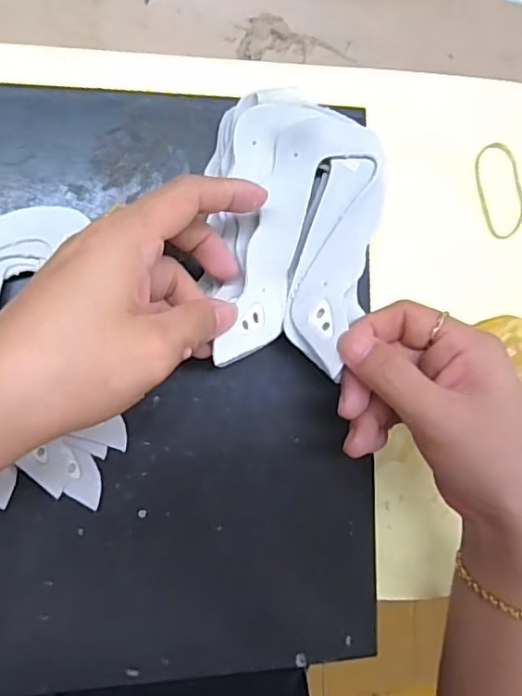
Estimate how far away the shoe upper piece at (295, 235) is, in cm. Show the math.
Opposite edges: (264, 90), (228, 365)
Actual size ~ 13.5 cm
Size in the image = sqrt((264 - 228)**2 + (365 - 90)**2) = 277 px
Focal length ~ 560 px
Depth = focal length * actual size / size in the image = 560 * 13.5 / 277 = 27.3 cm
